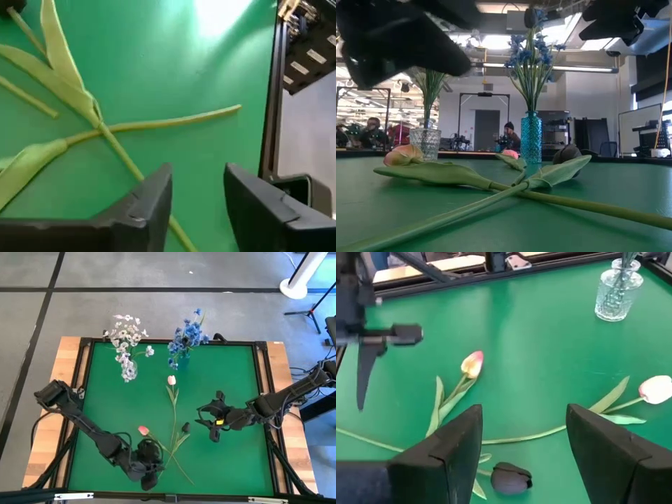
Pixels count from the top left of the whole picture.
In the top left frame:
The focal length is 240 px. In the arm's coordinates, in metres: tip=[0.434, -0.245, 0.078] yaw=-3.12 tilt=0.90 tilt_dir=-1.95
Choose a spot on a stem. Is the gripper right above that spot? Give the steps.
Stem: at (125, 157)
Spot straight below the gripper: (139, 198)
Gap right in the image ≈ -0.013 m
Gap up in the image ≈ 0.028 m
Image right, in the arm's axes = (cos(yaw), sin(yaw)) = (cos(-3.12), sin(-3.12)) = (-1.000, -0.022)
Image up, in the arm's axes = (-sin(yaw), cos(yaw)) = (0.022, -1.000)
Move = gap right · image right + gap up · image up = -0.013 · (-1.000, -0.022) + 0.028 · (0.022, -1.000) = (0.014, -0.028) m
Goal = tip + move = (0.434, -0.245) + (0.014, -0.028) = (0.448, -0.273) m
Length of the move = √(0.014² + (-0.028)²) = 0.031 m
Lined up (within 0.02 m)? 0.031 ≥ 0.02, so no
